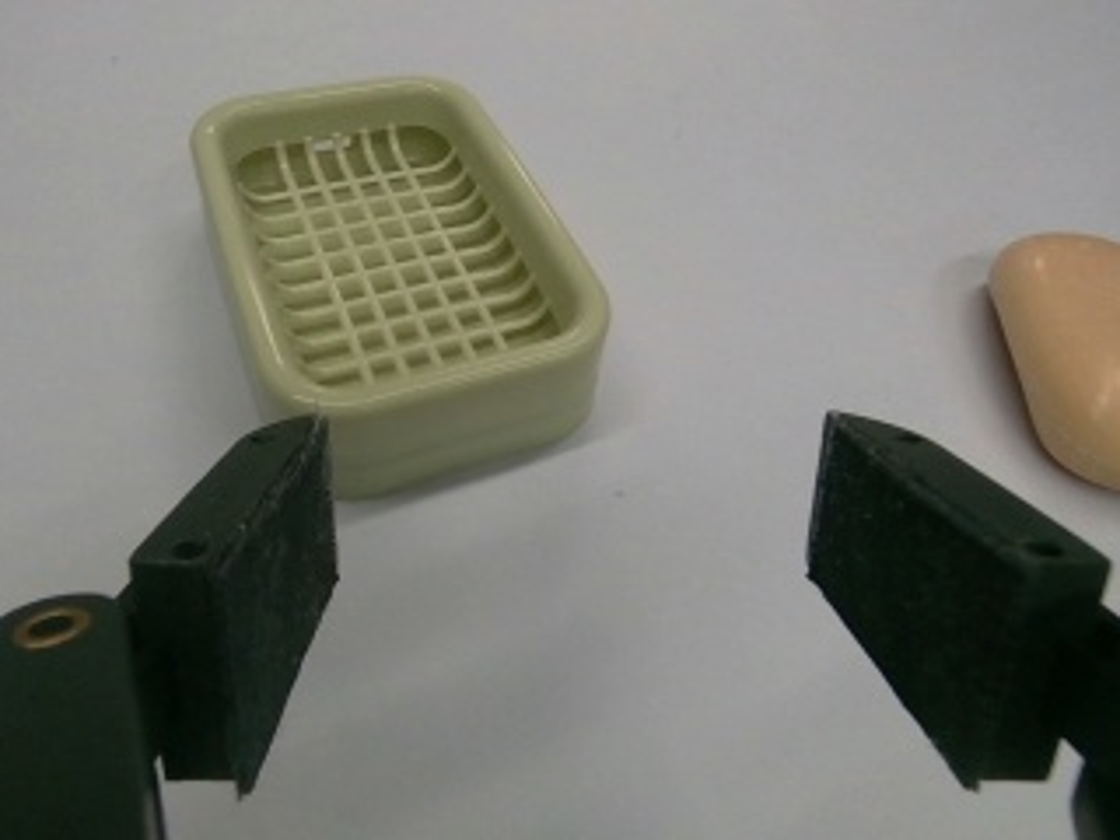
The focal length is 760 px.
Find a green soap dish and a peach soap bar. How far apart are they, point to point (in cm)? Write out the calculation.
Green soap dish: pixel (400, 264), depth ≈ 20.9 cm
Peach soap bar: pixel (1114, 358), depth ≈ 19.9 cm
Offset in the image plane ≈ 19.2 cm
Depth offset = 20.9 - 19.9 = 1.0 cm
Distance = √(offset in the image plane² + depth offset²) = √(19.2² + 1.0²) = 19.2 cm
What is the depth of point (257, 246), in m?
0.197
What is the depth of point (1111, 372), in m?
0.198
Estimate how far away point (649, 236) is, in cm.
25.0
